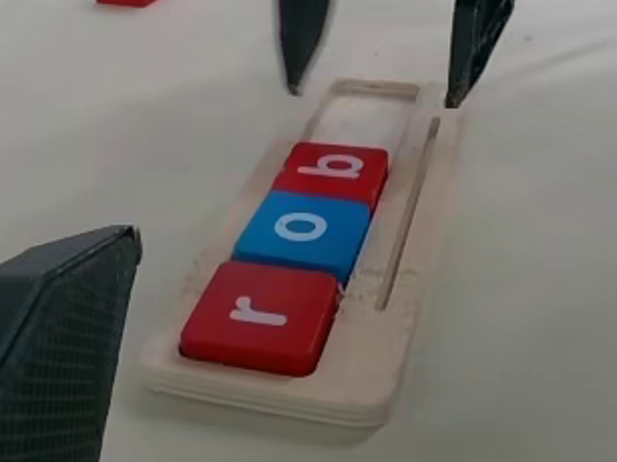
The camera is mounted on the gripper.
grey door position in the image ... no grey door in this image
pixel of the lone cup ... not found
